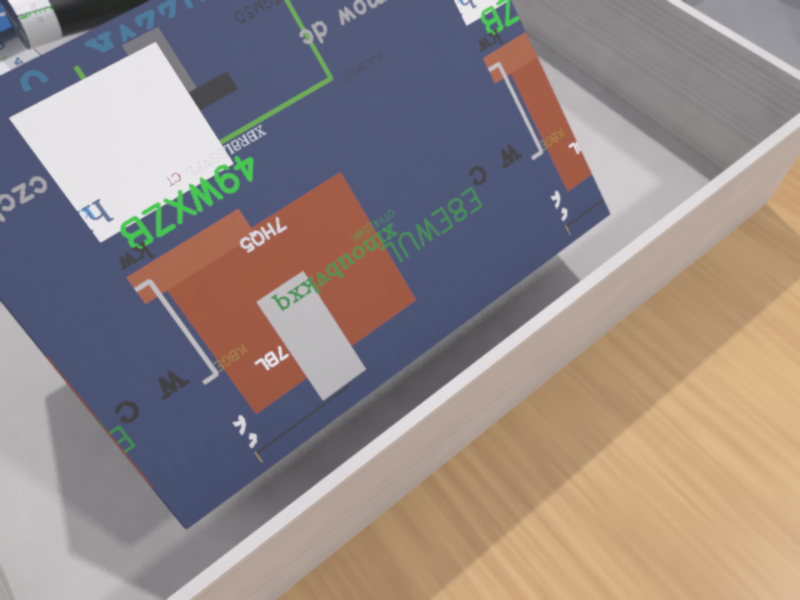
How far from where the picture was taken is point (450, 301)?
25.8 centimetres

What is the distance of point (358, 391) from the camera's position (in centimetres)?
24.7

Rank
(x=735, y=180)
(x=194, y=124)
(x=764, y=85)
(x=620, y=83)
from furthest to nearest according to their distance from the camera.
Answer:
(x=620, y=83) → (x=764, y=85) → (x=735, y=180) → (x=194, y=124)

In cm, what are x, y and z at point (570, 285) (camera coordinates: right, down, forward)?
(8.5, -0.7, 32.5)

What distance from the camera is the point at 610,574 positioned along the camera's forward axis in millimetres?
261

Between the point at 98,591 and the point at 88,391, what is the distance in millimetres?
109

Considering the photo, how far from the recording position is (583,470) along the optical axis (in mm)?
282

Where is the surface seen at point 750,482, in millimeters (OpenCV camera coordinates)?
(148, 77, 275)

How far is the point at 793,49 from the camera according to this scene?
1.558m

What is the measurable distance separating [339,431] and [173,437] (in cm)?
8.8

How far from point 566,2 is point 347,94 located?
0.202m

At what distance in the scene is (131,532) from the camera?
28.0cm

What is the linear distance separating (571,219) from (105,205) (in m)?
0.180

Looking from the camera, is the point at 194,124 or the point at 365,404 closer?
the point at 194,124

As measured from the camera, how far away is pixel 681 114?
350mm

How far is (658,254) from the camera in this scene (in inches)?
10.68

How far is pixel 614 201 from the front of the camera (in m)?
0.348

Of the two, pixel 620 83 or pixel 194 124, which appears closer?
pixel 194 124

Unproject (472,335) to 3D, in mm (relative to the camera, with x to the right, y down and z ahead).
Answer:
(35, 17, 315)

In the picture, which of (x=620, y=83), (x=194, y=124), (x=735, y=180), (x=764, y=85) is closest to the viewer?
(x=194, y=124)

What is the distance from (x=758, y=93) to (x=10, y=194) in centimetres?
31.3

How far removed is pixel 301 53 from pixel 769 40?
1.728 meters
